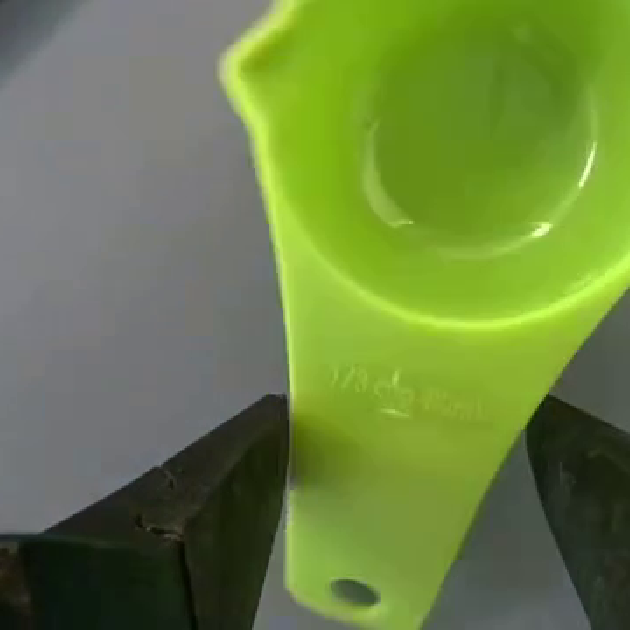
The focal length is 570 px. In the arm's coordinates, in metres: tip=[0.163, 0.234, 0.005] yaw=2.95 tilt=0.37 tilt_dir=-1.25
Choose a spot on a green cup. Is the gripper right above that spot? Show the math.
Green cup: pixel (483, 130)
Where the gripper would land: (410, 418)
Error right in the picture: about 0.014 m
Error up in the picture: about 0.055 m
Picture right, in the arm's axes = (cos(yaw), sin(yaw)) = (cos(2.95), sin(2.95)) = (-0.982, 0.190)
Picture up, in the arm's axes = (-sin(yaw), cos(yaw)) = (-0.190, -0.982)
Move = error right * picture right + error up * picture up = 0.014 * (-0.982, 0.190) + 0.055 * (-0.190, -0.982) = (-0.024, -0.051) m
Goal = tip + move = (0.163, 0.234) + (-0.024, -0.051) = (0.139, 0.183) m
Distance to move = sqrt((-0.024)^2 + (-0.051)^2) = 0.056 m
Lined up (within 0.02 m)? 0.056 >= 0.02, so no
